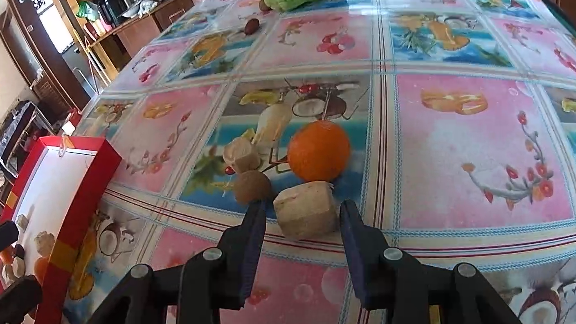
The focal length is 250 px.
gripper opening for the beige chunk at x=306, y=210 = 0.028 m
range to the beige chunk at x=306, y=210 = 0.111 m
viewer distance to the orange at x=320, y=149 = 0.126 m
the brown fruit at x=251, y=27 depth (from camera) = 0.315 m
